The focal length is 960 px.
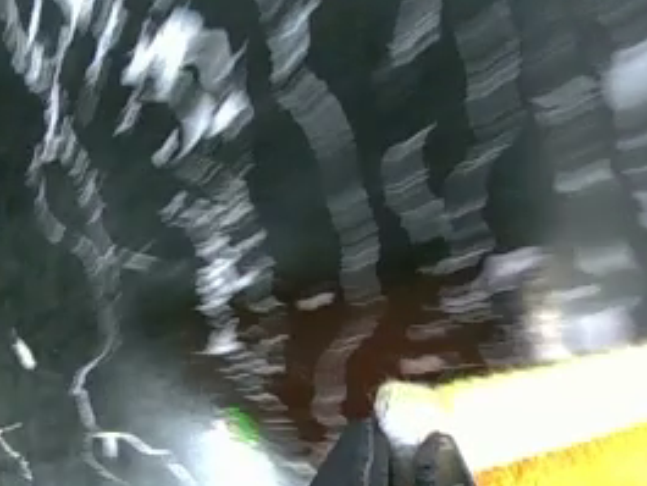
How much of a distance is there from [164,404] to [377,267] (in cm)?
9.3

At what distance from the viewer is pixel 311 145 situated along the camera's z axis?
36.1 cm

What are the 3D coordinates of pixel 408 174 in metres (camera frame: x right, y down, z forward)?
(0.033, -0.026, 0.370)

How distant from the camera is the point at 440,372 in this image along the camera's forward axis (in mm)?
368

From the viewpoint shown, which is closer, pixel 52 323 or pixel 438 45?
pixel 52 323

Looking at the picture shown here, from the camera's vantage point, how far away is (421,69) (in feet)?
1.223

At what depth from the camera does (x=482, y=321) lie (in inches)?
14.74

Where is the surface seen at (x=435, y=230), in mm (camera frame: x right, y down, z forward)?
(44, -4, 371)

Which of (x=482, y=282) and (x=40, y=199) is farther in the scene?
(x=482, y=282)

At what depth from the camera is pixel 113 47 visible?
34.4cm

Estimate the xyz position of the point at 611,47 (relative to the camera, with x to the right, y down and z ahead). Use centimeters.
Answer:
(12.0, -8.1, 39.5)

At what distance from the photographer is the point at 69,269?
337 mm

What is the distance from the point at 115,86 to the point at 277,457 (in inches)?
5.66

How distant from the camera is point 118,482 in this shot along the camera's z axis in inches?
13.25

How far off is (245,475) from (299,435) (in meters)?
0.024

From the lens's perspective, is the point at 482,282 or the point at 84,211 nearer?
the point at 84,211

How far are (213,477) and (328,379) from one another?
0.055m

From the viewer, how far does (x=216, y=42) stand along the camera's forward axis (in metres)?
0.354

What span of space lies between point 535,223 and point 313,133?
9.7cm

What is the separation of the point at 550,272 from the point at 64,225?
0.187 metres

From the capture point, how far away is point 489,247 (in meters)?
0.376
